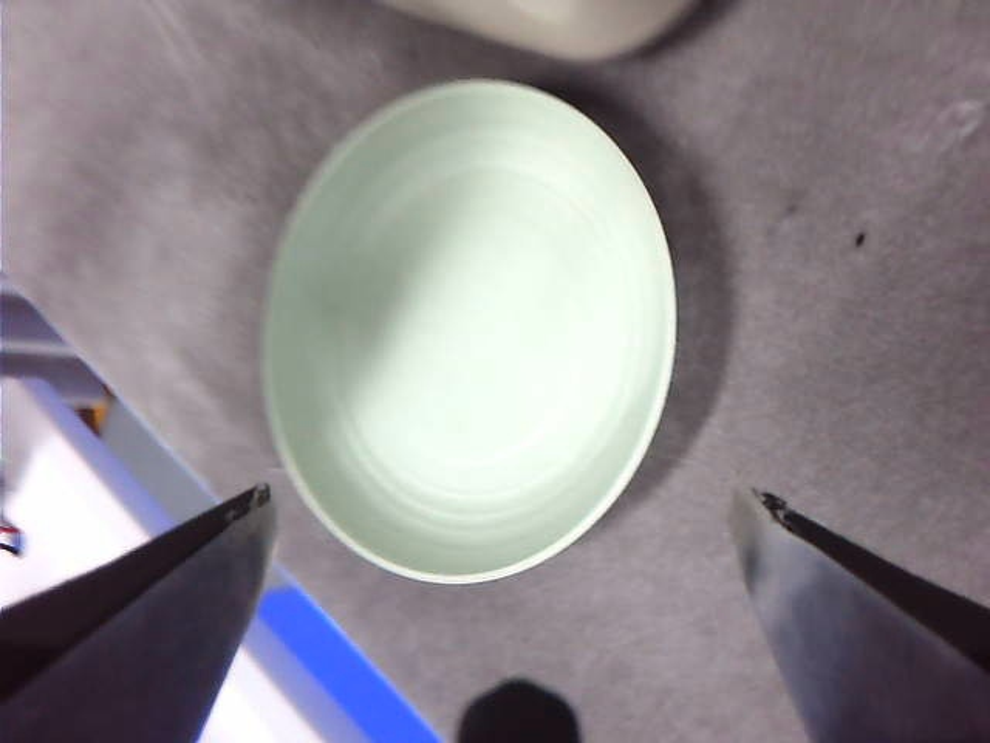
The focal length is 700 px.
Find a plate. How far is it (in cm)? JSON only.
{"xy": [464, 325], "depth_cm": 29.5}
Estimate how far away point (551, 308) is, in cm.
27.2
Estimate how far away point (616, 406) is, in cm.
25.1
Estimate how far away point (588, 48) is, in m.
0.25
